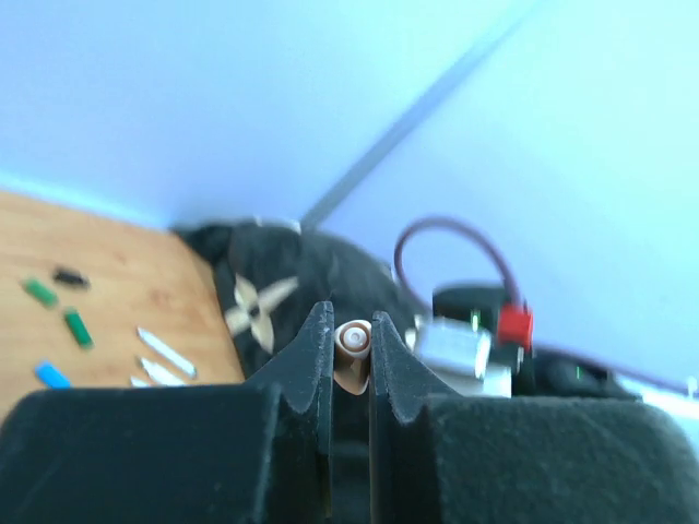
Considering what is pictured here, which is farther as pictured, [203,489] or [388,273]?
[388,273]

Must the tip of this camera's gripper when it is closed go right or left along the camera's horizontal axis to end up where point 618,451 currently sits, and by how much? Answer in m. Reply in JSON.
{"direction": "right", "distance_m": 0.020}

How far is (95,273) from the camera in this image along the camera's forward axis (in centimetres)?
50.6

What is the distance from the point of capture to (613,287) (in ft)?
2.377

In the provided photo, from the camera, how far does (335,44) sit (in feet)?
2.175

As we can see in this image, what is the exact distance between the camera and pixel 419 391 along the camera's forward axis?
79mm

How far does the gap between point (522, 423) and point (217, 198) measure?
782 millimetres

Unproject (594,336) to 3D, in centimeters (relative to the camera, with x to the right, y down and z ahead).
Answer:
(41.0, 12.2, 72.7)

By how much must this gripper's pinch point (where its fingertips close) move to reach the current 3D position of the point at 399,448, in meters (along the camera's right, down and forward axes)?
(0.006, 0.003, -0.100)

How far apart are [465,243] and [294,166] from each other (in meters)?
0.367

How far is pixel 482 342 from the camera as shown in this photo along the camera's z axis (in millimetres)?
237

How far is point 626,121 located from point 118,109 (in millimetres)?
809

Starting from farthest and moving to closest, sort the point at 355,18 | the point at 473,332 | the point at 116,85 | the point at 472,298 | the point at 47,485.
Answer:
1. the point at 355,18
2. the point at 116,85
3. the point at 472,298
4. the point at 473,332
5. the point at 47,485

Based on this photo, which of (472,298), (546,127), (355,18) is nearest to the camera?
(472,298)

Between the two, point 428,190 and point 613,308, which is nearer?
point 613,308

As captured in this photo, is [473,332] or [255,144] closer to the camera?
[473,332]

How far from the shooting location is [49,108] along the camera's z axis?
1.573 ft

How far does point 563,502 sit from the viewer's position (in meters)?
0.029

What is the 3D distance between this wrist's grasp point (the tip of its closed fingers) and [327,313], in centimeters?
1.6

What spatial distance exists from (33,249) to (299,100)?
17.31 inches

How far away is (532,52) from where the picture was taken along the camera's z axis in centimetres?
83.1

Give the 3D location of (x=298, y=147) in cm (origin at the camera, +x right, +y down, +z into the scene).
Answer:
(-10.7, -22.0, 79.3)

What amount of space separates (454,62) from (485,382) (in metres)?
0.810

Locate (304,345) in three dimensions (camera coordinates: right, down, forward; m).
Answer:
(-0.013, 0.020, 0.106)

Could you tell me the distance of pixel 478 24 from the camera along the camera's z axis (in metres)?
0.838

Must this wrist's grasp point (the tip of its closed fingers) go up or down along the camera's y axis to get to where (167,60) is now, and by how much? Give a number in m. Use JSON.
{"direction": "up", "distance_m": 0.272}

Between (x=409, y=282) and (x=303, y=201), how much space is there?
0.287 meters
